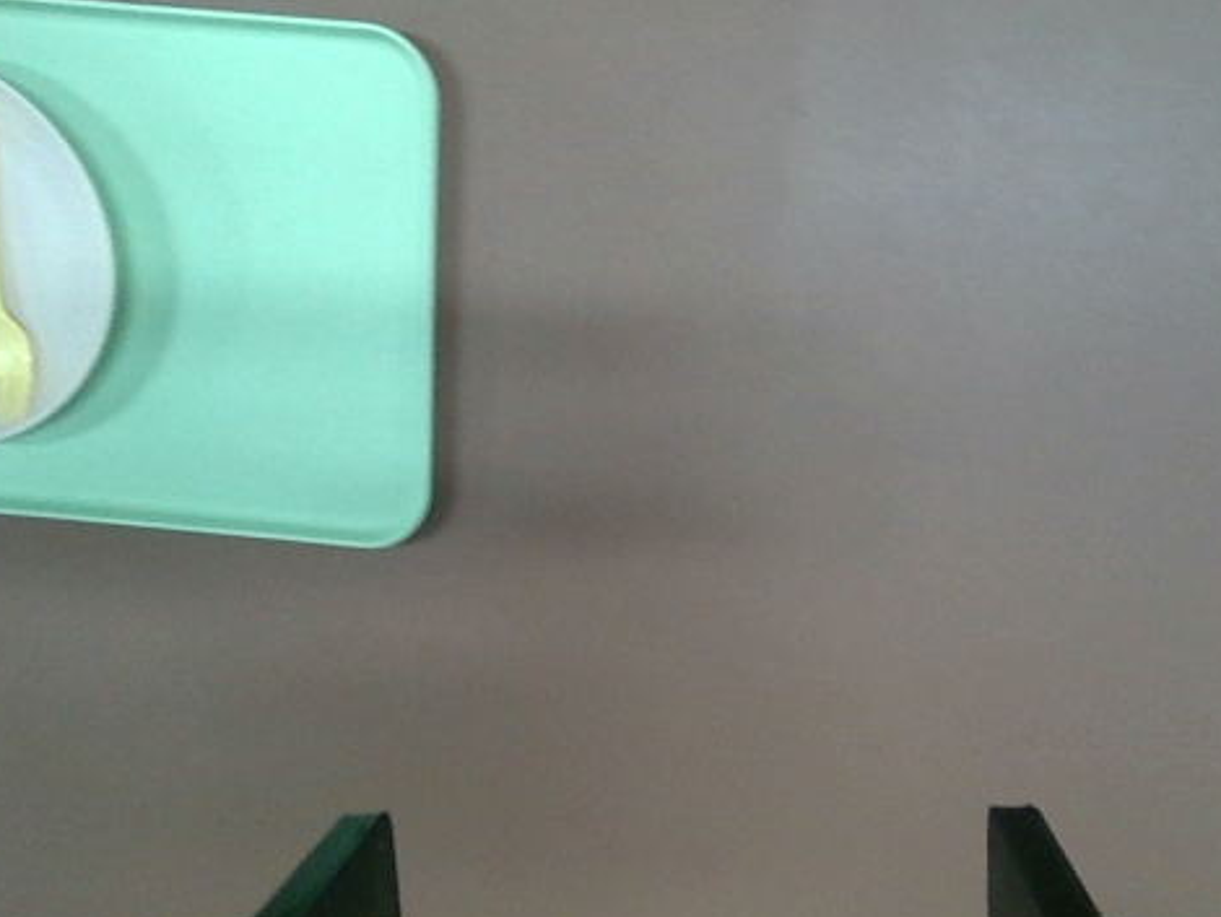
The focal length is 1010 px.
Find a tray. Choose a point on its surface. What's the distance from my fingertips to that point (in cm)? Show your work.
Where the fingertips would meet: at (693, 824), depth ≈ 16.4 cm
Tray: at (261, 274), depth ≈ 51.6 cm
Forward = object depth - fingertip depth = 51.6 - 16.4 = 35.2 cm
Right of the fingertips ≈ -24.7 cm
Down from the fingertips ≈ -15.5 cm
Total distance = √(forward² + right² + down²) = √(35.2² + (-24.7)² + (-15.5)²) = 45.7 cm
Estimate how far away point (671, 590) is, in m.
0.547
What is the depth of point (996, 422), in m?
0.519
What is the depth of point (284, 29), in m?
0.488
